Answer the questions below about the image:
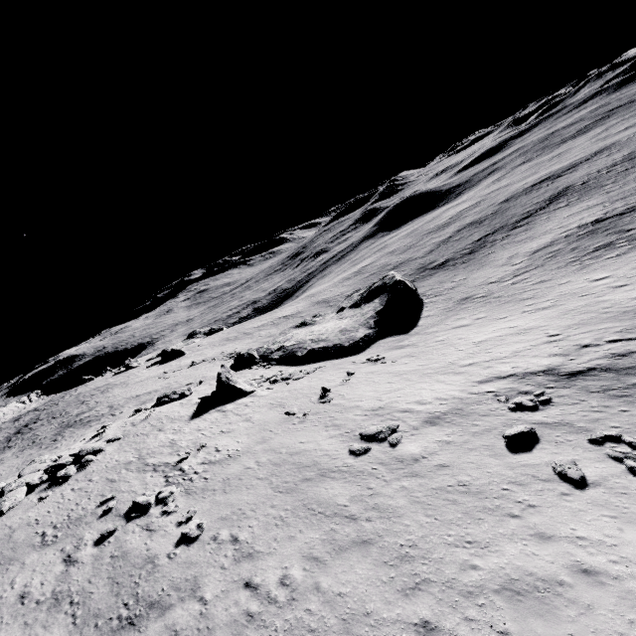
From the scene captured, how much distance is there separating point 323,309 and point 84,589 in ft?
191

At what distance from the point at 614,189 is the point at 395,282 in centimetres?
3412

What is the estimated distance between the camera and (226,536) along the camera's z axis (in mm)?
12461

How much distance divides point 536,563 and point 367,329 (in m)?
31.1

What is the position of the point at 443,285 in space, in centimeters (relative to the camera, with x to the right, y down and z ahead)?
(1975, -507, 4997)

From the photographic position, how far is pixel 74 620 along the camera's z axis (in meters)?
10.7

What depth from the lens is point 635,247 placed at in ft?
97.5

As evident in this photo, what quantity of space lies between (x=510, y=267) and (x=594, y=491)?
38.0 m

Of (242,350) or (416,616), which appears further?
(242,350)

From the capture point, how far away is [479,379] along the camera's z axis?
19.5 m

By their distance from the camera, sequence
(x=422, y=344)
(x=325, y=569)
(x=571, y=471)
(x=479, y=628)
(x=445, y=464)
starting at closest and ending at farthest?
1. (x=479, y=628)
2. (x=325, y=569)
3. (x=571, y=471)
4. (x=445, y=464)
5. (x=422, y=344)

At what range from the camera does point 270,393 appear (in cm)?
2697

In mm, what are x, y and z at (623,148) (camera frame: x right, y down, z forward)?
(57056, -31636, 59375)

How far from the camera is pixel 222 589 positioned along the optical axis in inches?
406

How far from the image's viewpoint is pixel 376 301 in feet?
152

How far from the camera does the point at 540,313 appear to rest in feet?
84.4

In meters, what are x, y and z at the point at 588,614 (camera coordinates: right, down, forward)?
(6.09, 6.67, 7.15)

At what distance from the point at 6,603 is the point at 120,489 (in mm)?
5614

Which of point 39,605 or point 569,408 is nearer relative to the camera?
point 39,605

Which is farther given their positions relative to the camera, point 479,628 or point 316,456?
point 316,456

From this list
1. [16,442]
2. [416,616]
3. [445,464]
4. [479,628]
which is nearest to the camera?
[479,628]

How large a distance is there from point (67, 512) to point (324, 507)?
44.4 ft

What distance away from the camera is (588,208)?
148 ft
